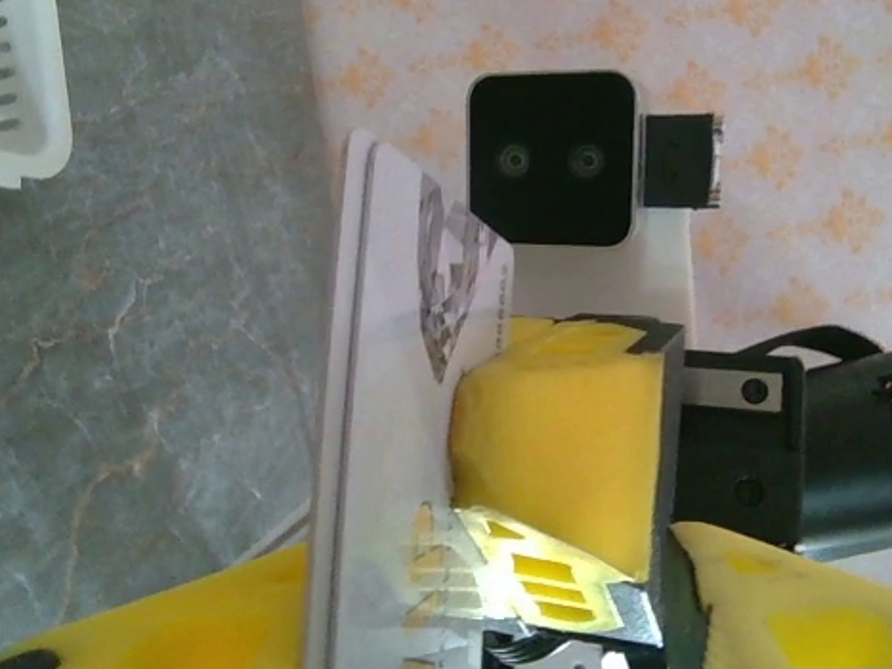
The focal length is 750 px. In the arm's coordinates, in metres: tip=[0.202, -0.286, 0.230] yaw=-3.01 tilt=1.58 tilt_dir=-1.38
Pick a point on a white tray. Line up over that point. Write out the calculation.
White tray: pixel (8, 113)
Spot straight below the gripper: (529, 564)
Offset right in the image ≈ -0.057 m
Offset up in the image ≈ 0.203 m
Image right, in the arm's axes = (cos(yaw), sin(yaw)) = (cos(-3.01), sin(-3.01)) = (-0.991, -0.131)
Image up, in the arm's axes = (-sin(yaw), cos(yaw)) = (0.131, -0.991)
Move = offset right × image right + offset up × image up = -0.057 × (-0.991, -0.131) + 0.203 × (0.131, -0.991) = (0.083, -0.194) m
Target = tip + move = (0.202, -0.286) + (0.083, -0.194) = (0.285, -0.480) m
Distance to move = √(0.083² + (-0.194)²) = 0.211 m
Lined up before the move (within 0.02 m)? 0.211 ≥ 0.02, so no
